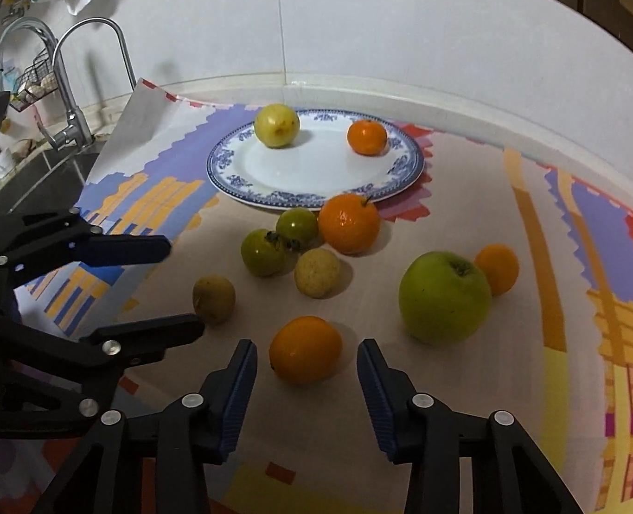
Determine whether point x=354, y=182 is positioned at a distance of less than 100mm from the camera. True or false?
false
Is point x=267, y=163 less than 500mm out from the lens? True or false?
true
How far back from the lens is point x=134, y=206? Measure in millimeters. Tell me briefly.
It's about 243mm away.
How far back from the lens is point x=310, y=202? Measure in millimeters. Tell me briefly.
Its depth is about 210mm.
